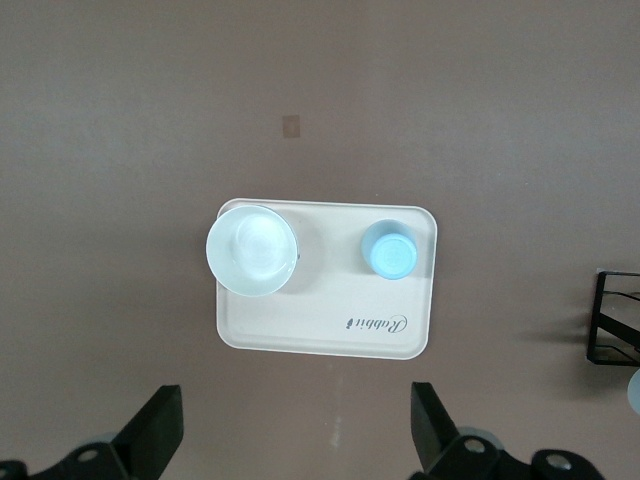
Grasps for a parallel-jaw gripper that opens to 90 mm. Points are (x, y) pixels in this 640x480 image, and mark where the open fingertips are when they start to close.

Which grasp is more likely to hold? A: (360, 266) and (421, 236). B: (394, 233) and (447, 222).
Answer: A

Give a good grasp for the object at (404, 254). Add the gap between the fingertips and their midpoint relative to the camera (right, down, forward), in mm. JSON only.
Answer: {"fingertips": [[362, 267], [418, 234]], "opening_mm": 80, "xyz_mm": [83, 8, 479]}

